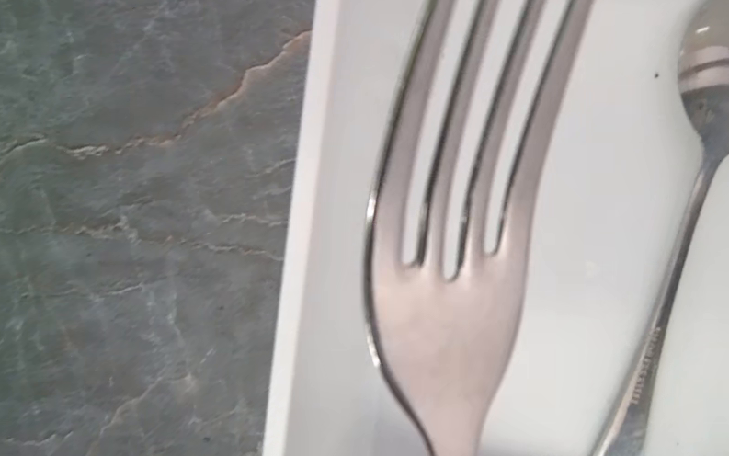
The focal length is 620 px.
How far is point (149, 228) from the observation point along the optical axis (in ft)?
0.78

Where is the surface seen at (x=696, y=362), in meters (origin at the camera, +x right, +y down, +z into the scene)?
(0.112, 0.042, 0.193)

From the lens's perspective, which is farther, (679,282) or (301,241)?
(679,282)

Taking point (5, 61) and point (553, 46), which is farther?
point (5, 61)

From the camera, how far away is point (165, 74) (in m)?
0.23

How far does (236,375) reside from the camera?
9.34 inches

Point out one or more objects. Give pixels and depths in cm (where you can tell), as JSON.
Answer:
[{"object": "fork", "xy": [463, 237]}, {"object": "spoon", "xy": [677, 266], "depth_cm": 19.0}]

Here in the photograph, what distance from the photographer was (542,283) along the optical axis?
20.3cm

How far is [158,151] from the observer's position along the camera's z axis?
0.23 metres

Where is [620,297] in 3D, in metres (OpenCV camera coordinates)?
(0.086, 0.022, 0.197)

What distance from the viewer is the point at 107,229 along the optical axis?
0.24m

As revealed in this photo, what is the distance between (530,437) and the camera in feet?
0.69

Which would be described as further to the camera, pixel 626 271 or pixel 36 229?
pixel 36 229

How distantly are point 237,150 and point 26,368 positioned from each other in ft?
0.39

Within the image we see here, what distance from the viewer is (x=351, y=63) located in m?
0.15

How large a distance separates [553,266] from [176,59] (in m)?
0.15

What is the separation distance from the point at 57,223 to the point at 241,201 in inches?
2.82

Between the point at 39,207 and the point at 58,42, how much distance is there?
0.06 metres
